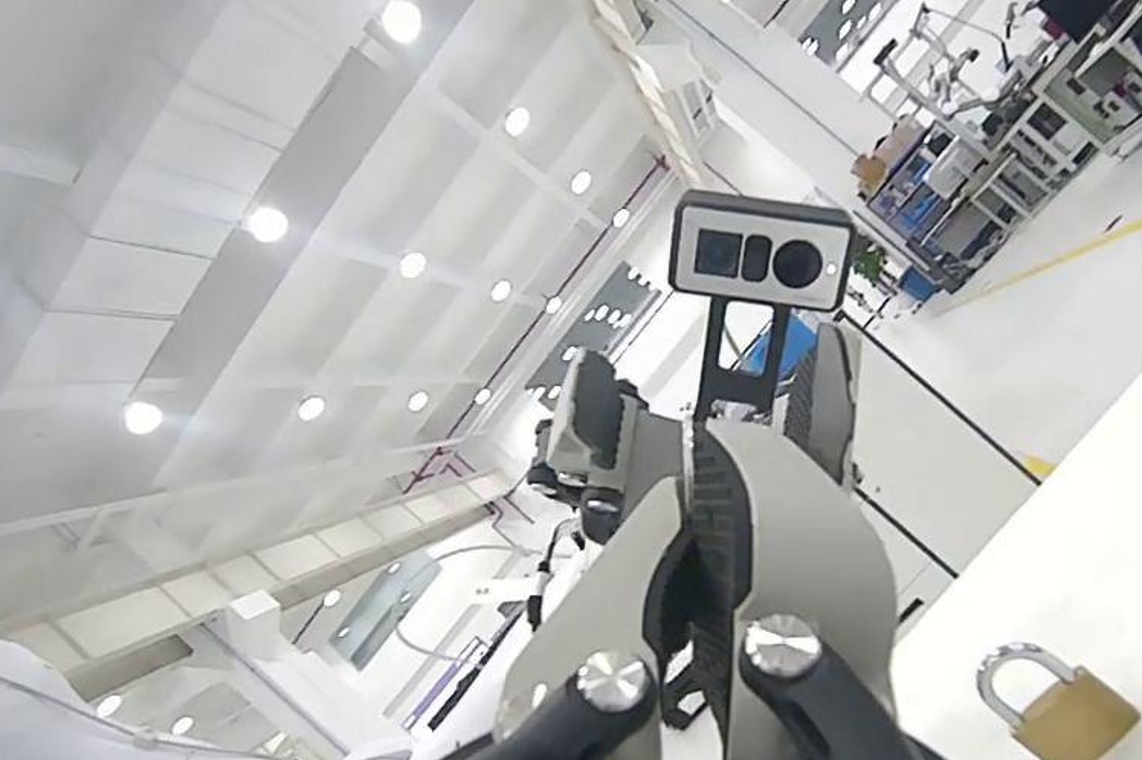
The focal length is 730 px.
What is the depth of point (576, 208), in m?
6.100
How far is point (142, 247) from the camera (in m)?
3.464
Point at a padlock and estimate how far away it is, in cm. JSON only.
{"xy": [1060, 714], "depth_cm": 30.5}
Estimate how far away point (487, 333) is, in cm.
642.7
